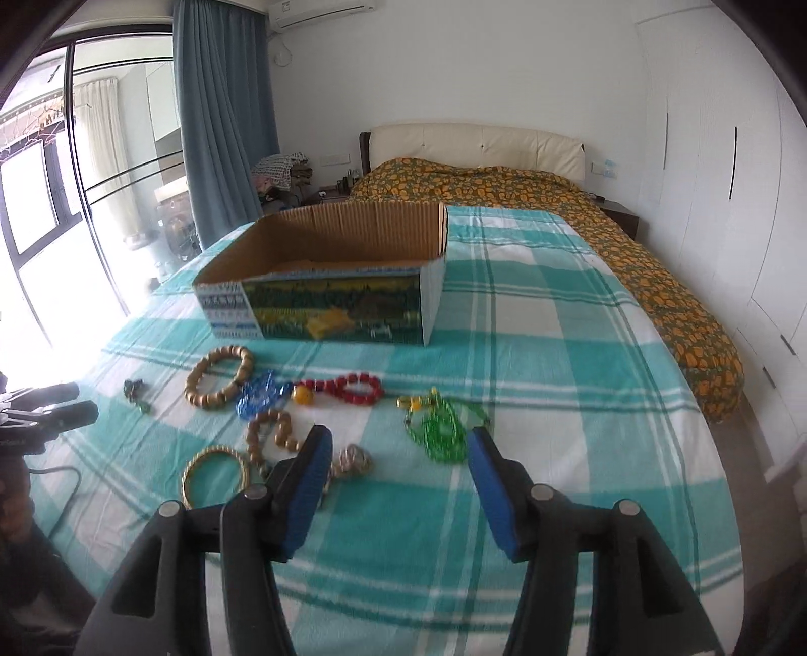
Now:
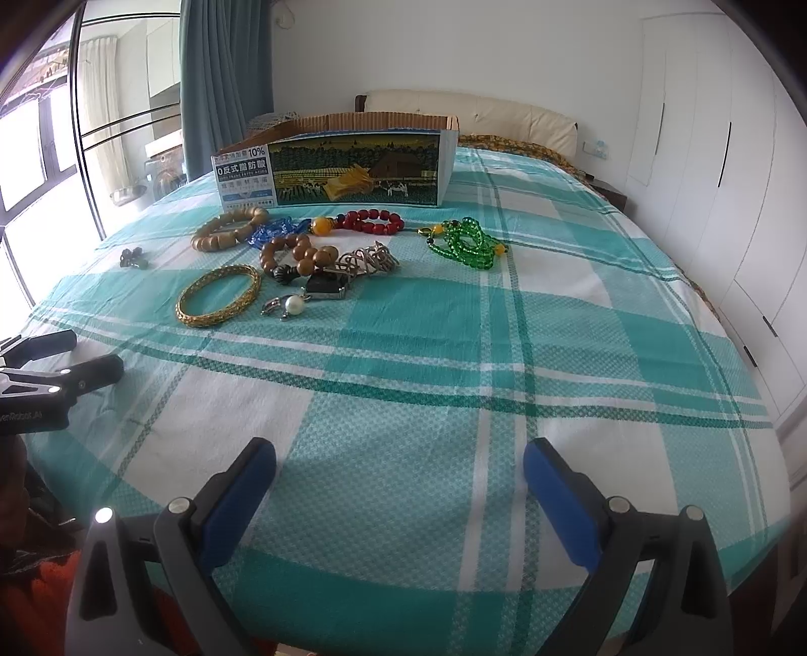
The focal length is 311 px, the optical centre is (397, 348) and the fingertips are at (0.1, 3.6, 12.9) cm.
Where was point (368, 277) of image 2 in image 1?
[343, 482]
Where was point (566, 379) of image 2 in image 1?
[507, 598]
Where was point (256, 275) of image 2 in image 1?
[245, 464]
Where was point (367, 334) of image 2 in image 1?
[340, 555]
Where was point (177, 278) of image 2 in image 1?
[178, 442]
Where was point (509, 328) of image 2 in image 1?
[466, 548]
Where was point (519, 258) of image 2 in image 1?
[501, 432]
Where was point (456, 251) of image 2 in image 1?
[430, 443]
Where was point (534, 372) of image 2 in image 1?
[476, 596]
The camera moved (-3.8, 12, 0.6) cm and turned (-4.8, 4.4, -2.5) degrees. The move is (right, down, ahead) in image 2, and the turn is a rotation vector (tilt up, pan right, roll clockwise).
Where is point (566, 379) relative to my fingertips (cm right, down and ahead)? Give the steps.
Match in image 1: (507, 598)
Lens distortion: too large to triangulate
Depth: about 13.9 cm
Right of the camera: about 8.5 cm
Down from the camera: about 1.5 cm
Offset = (right, down, depth) - fingertips = (8.5, 1.5, 13.9) - (0.1, 3.6, 12.9) = (8.4, -2.1, 1.0) cm
Between the fingers? no
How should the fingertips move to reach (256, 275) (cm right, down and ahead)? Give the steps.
Match in image 1: (245, 464)
Lens distortion: too large to triangulate
Depth: about 19.3 cm
Right of the camera: about -9.6 cm
Down from the camera: about -5.0 cm
Offset = (right, down, depth) - fingertips = (-9.6, -5.0, 19.3) - (0.1, 3.6, 12.9) = (-9.7, -8.6, 6.4) cm
Between the fingers? no
